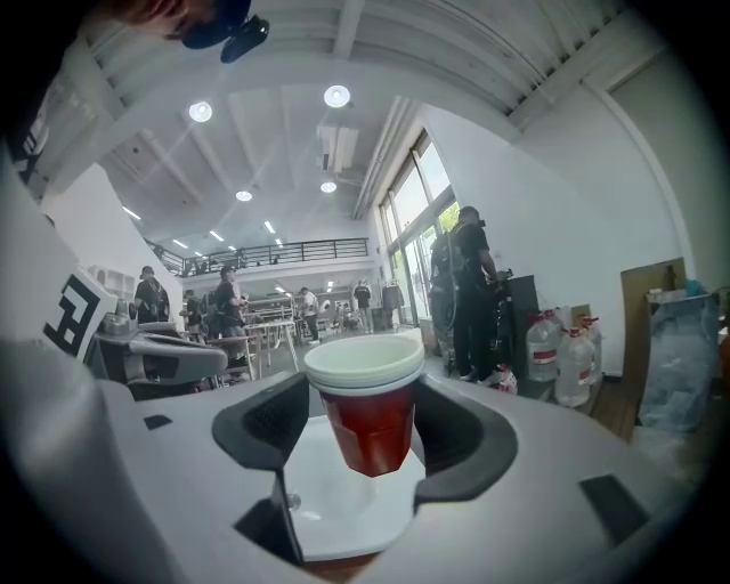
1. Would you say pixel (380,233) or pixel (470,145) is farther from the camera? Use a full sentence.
Checking pixel (380,233) against pixel (470,145), the farther from the camera turns out to be pixel (380,233).
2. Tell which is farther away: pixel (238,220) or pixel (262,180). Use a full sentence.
In this photo, of pixel (238,220) and pixel (262,180), the more distant one is pixel (238,220).
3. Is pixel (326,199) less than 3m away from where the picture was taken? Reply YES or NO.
NO
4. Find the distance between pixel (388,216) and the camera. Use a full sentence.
In this image, the depth of pixel (388,216) is roughly 5.39m.
